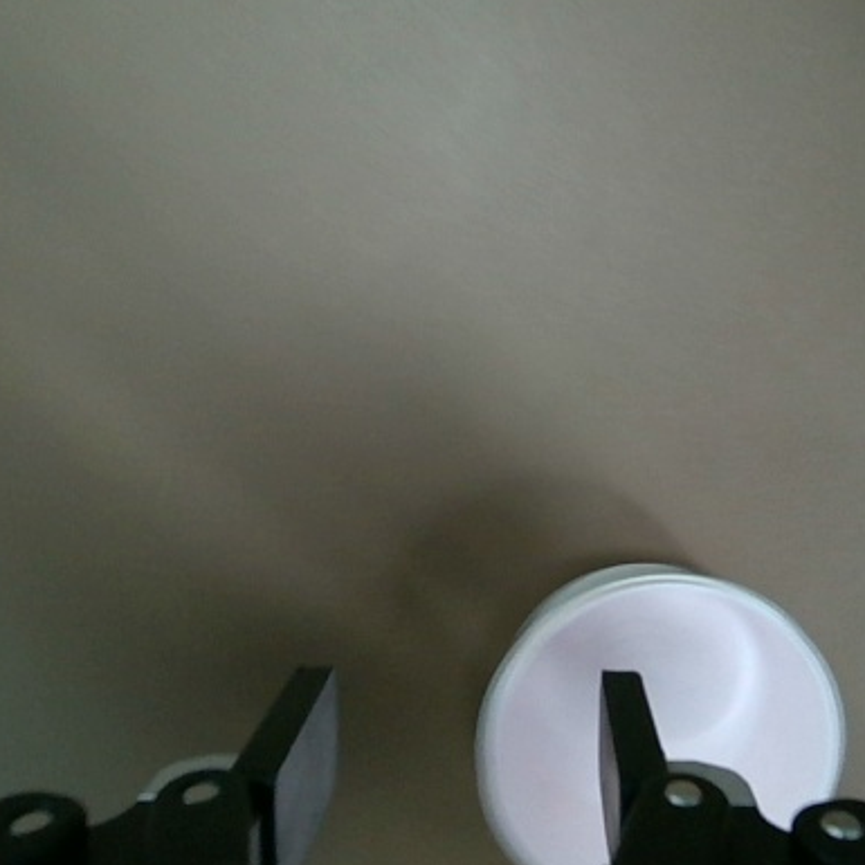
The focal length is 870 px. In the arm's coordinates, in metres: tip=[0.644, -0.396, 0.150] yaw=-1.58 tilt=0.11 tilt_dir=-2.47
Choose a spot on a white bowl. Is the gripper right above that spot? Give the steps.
White bowl: at (742, 690)
Going straight down, the gripper lands at: (462, 480)
Error right in the image ≈ 0.100 m
Error up in the image ≈ -0.077 m
Image right, in the arm's axes = (cos(yaw), sin(yaw)) = (cos(-1.58), sin(-1.58)) = (-0.009, -1.000)
Image up, in the arm's axes = (-sin(yaw), cos(yaw)) = (1.000, -0.009)
Move = error right * image right + error up * image up = 0.100 * (-0.009, -1.000) + (-0.077) * (1.000, -0.009) = (-0.078, -0.099) m
New position = tip + move = (0.644, -0.396) + (-0.078, -0.099) = (0.566, -0.495) m
Length of the move = sqrt((-0.078)^2 + (-0.099)^2) = 0.126 m
Lined up (within 0.02 m)? 0.126 >= 0.02, so no
